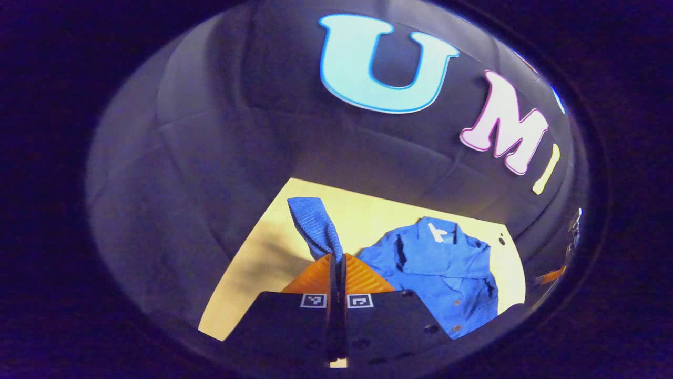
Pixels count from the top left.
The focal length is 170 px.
The straight-line distance between the surface at column 275, row 209 and the surface at column 333, row 239 is 37 cm.
The surface at column 275, row 209 appears at a camera distance of 48 cm.
Between the surface at column 248, row 98 and the surface at column 343, row 210, the more distant from the lens is the surface at column 343, row 210.
